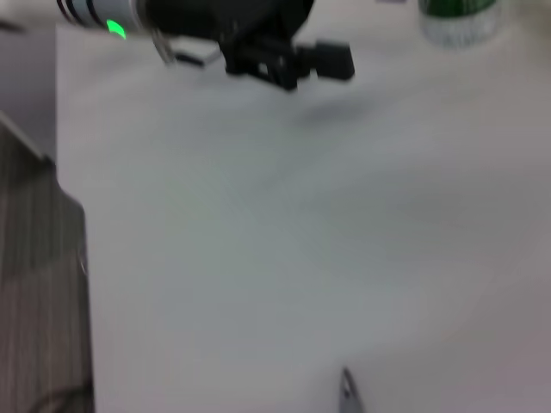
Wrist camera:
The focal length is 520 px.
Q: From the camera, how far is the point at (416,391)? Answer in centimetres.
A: 25.8 centimeters
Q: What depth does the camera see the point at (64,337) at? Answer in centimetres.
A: 137.0 centimeters
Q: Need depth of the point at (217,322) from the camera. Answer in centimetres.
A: 31.6 centimeters
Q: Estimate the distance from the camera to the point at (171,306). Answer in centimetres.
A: 33.4 centimeters
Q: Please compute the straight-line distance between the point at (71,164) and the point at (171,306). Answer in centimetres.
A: 19.6 centimeters
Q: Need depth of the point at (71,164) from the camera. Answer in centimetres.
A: 45.9 centimeters
